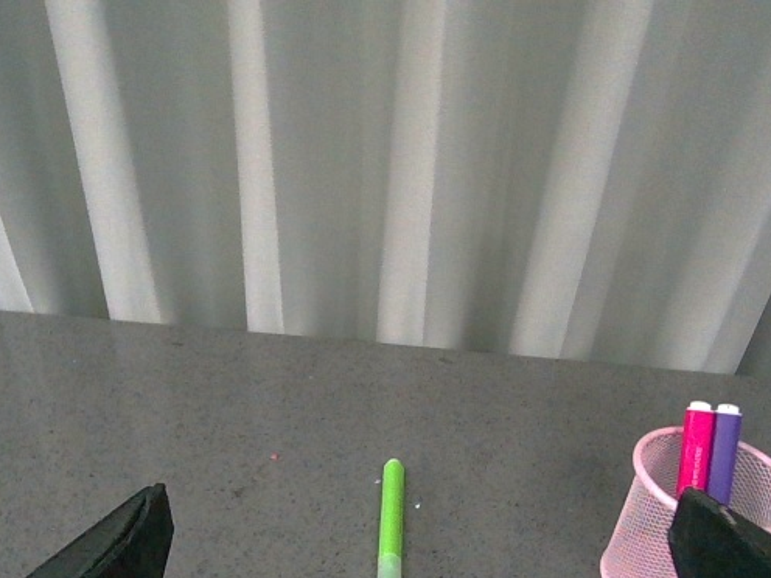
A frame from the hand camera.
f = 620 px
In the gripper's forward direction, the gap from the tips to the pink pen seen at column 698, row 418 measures 21.4cm.
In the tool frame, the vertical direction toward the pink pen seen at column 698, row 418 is down.
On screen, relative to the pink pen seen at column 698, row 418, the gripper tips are lower.
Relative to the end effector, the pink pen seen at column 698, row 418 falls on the right.
